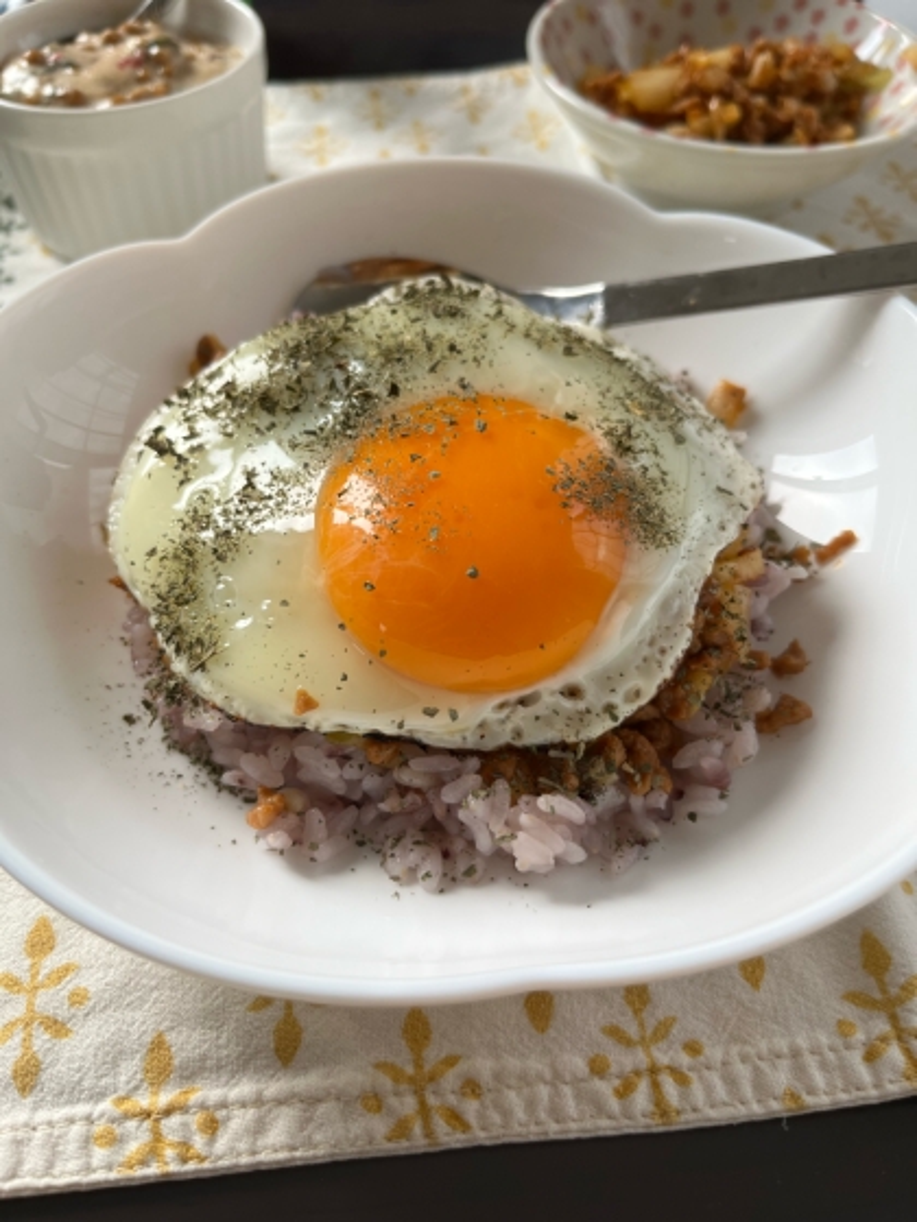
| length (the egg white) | 3.9 inches |
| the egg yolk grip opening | 1.7 inches |
